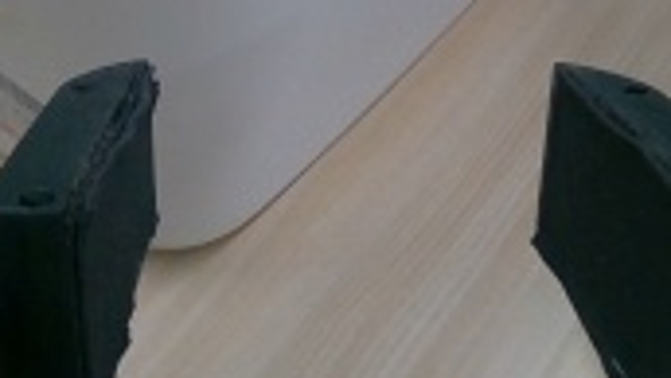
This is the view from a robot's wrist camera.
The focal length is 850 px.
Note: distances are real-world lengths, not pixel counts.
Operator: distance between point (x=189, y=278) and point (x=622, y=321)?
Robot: around 16.2cm
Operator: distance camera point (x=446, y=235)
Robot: around 25.3cm
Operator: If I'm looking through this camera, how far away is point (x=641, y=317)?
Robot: around 8.6cm
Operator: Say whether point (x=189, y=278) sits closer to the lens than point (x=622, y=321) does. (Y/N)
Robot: N
